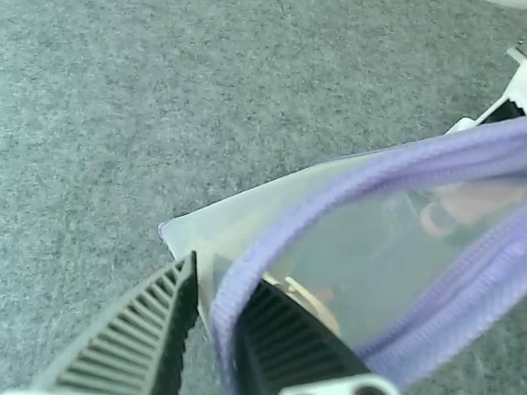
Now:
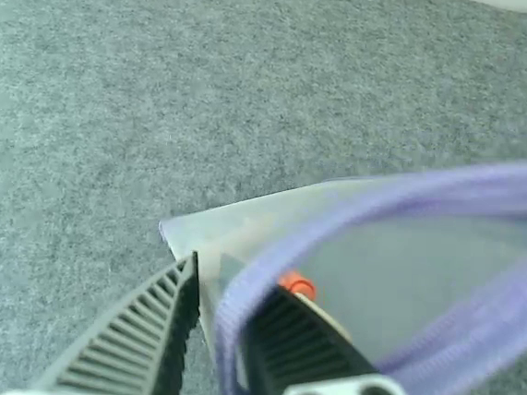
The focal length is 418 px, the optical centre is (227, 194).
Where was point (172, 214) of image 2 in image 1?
[174, 211]
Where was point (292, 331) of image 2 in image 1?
on the gripper
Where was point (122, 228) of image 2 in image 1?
[125, 224]
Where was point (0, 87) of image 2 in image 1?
[4, 84]
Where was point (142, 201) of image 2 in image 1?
[145, 198]
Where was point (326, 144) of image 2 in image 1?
[326, 141]
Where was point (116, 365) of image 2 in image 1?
on the gripper
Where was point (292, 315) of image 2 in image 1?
on the gripper
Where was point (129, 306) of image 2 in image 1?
on the gripper
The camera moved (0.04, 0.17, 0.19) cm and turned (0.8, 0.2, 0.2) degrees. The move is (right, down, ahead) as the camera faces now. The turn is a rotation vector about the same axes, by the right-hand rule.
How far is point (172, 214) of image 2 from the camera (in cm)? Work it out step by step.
Match in image 1: (174, 211)
Lens distortion: small
Without the rotation = (174, 211) rotated by (-0.8, -0.2, -0.2) degrees = (173, 217)
Shift in y = 217 − 214 = 3 px, too small to triangulate
Depth by eye ≈ 24.7 cm
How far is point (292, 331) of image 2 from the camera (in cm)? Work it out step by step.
Match in image 1: it moves with the camera, so can't triangulate
Depth by eye ≈ 9.8 cm
